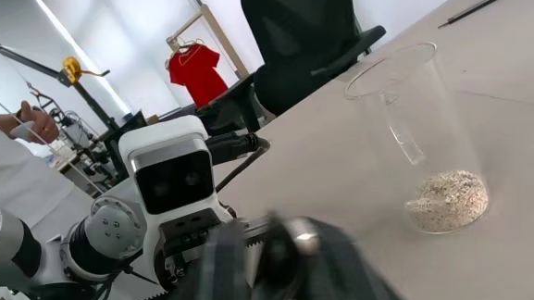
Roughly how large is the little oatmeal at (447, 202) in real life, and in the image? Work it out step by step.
Physical size ~ 4.1 cm
Edge pixels: (434, 175), (460, 227)
Size in pixels = sqrt((460 - 434)**2 + (227 - 175)**2) = 58 px
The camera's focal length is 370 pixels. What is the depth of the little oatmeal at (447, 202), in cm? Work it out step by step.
Distance from the camera = focal length * physical size / size in pixels = 370 * 4.1 / 58 = 26.2 cm
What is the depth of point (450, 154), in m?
0.241
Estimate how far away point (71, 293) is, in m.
0.346
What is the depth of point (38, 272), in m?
0.330
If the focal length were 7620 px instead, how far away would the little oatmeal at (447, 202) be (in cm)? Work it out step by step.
Distance from the camera = focal length * physical size / size in pixels = 7620 * 4.1 / 58 = 538.7 cm
